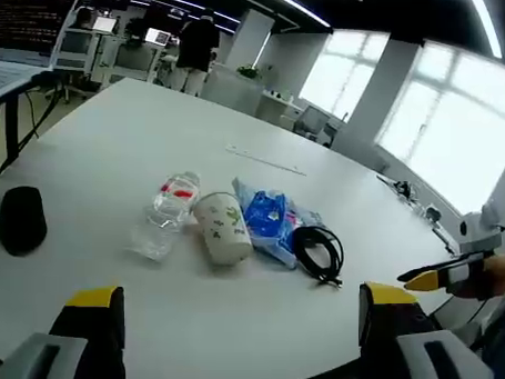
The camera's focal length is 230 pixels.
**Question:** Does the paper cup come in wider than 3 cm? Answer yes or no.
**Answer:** Yes

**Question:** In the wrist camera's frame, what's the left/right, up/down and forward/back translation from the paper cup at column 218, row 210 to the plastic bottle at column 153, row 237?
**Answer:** Left by 7.5 cm; down by 3.0 cm; back by 3.7 cm

